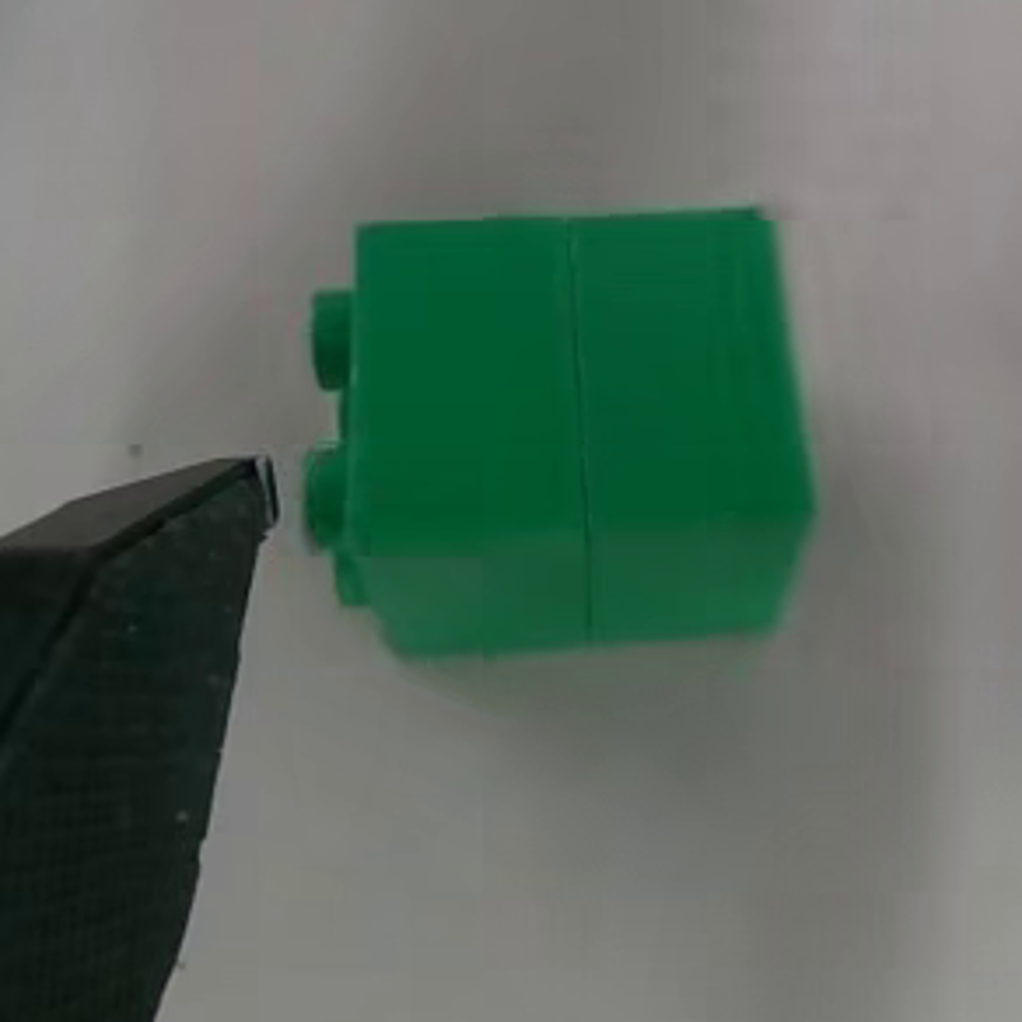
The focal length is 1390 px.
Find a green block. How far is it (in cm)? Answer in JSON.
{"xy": [572, 460], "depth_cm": 11.2}
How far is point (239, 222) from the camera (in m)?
0.16
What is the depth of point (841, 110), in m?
0.17
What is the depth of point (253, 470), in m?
0.10
